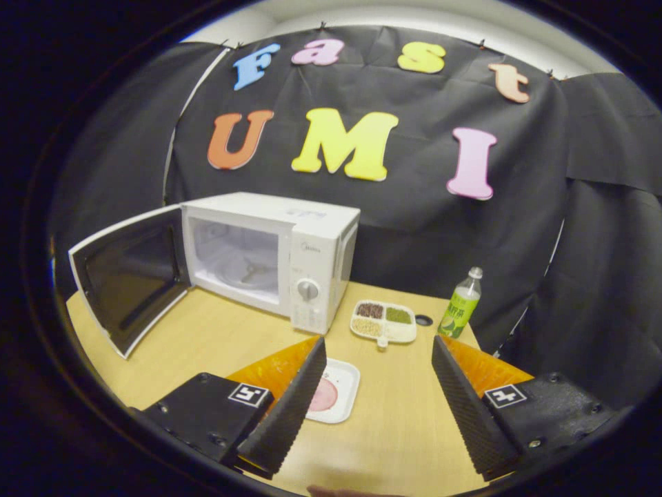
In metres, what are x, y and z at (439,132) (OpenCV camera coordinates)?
(0.350, -0.458, 0.592)

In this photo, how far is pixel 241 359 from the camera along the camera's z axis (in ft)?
1.10

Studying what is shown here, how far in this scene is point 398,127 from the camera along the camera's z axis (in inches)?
24.75

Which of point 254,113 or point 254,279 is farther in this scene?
point 254,113

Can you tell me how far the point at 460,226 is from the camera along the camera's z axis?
65.7 cm

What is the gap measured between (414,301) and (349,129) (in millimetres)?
693

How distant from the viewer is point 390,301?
610 mm

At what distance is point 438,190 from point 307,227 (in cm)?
50.5

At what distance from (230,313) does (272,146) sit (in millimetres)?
658

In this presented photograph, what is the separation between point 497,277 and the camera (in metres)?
0.67

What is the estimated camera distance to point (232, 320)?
443 mm

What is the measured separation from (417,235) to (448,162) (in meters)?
0.31

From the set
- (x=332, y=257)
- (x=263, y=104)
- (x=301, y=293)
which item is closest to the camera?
(x=332, y=257)

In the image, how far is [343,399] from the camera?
0.887ft

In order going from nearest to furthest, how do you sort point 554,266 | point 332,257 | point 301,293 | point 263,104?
point 332,257
point 301,293
point 554,266
point 263,104

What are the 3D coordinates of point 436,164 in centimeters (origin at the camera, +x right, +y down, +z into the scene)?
(33.6, -32.2, 62.3)

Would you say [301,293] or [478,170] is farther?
[478,170]

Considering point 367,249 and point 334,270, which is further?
point 367,249

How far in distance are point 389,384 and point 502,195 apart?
0.75 meters

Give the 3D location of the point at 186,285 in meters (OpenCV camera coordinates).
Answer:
(-0.397, 0.106, 0.496)

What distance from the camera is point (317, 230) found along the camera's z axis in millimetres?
363

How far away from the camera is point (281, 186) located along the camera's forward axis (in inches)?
30.54

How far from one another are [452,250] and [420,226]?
6.13 inches
